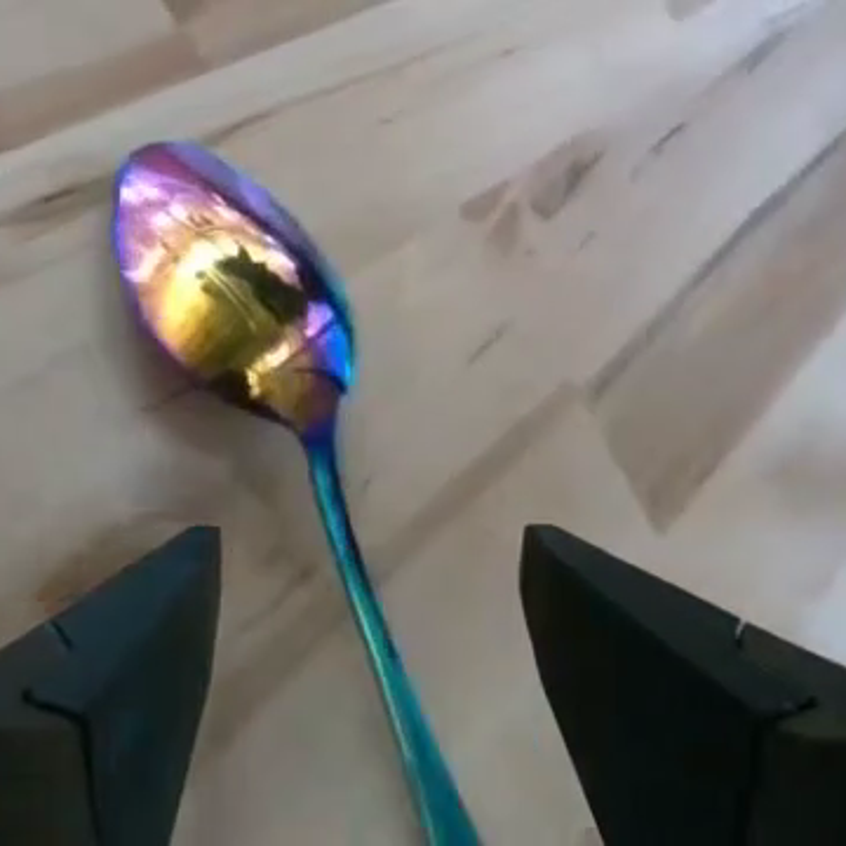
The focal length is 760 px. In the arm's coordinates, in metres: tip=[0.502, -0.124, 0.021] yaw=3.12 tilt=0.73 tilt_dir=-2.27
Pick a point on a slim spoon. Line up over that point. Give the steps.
Slim spoon: at (231, 280)
Spot straight below the gripper: (311, 565)
Gap right in the image ≈ -0.021 m
Gap up in the image ≈ 0.042 m
Image right, in the arm's axes = (cos(yaw), sin(yaw)) = (cos(3.12), sin(3.12)) = (-1.000, 0.022)
Image up, in the arm's axes = (-sin(yaw), cos(yaw)) = (-0.022, -1.000)
Move = gap right × image right + gap up × image up = -0.021 × (-1.000, 0.022) + 0.042 × (-0.022, -1.000) = (0.020, -0.042) m
Goal = tip + move = (0.502, -0.124) + (0.020, -0.042) = (0.522, -0.166) m
Length of the move = √(0.020² + (-0.042)²) = 0.047 m
Already lined up (within 0.02 m)? 0.047 ≥ 0.02, so no
